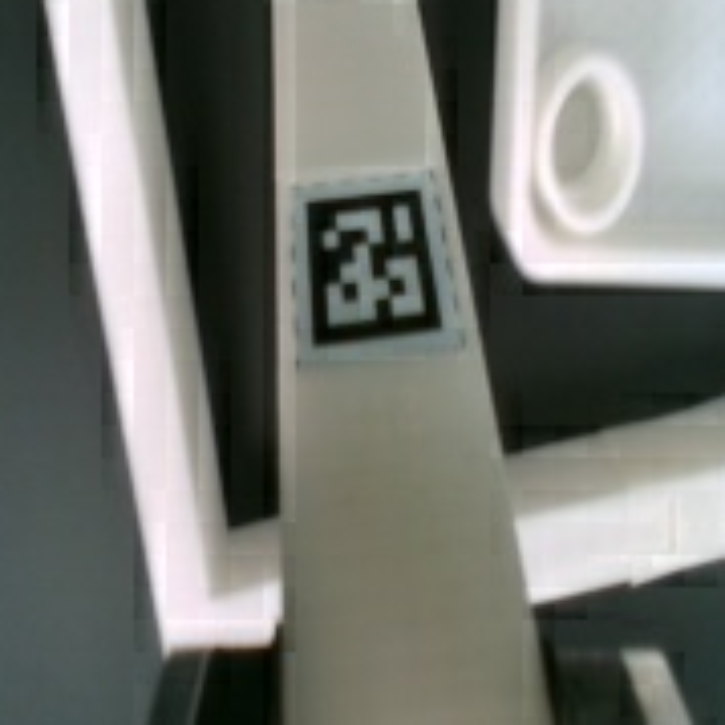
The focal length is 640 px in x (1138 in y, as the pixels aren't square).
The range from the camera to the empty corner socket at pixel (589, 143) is 22.0 cm.
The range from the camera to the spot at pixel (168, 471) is 22.7 cm.
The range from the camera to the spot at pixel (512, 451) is 25.8 cm.
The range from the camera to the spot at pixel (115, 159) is 20.7 cm.
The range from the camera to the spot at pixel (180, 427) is 22.4 cm.
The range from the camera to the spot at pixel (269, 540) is 25.5 cm.
